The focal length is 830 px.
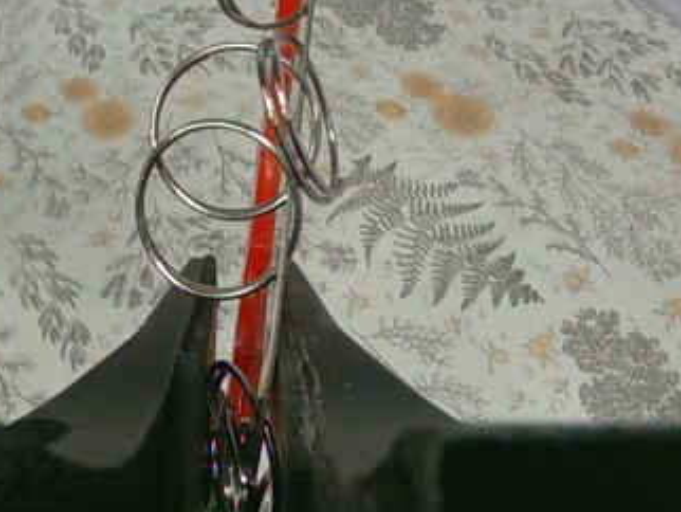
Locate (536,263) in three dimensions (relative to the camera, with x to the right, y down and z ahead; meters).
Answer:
(0.126, 0.004, 0.558)

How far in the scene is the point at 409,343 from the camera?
1.678ft

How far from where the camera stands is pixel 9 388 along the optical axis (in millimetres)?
463

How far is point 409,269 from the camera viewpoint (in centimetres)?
54.3

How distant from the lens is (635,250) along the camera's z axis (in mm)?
573

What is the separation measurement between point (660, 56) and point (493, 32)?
0.449ft

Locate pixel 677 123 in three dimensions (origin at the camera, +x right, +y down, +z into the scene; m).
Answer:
(0.254, -0.102, 0.650)

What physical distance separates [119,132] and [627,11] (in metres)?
0.449

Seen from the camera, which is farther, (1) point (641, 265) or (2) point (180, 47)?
(2) point (180, 47)

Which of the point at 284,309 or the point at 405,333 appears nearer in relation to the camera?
the point at 284,309

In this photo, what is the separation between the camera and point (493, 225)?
572 millimetres

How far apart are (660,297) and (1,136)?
459 millimetres

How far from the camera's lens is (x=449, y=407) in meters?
0.491

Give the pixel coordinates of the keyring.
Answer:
[284, 111]

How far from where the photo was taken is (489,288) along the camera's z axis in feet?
1.775

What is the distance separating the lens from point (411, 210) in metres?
0.571

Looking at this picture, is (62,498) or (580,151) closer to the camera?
(62,498)

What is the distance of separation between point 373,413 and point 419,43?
0.625 metres
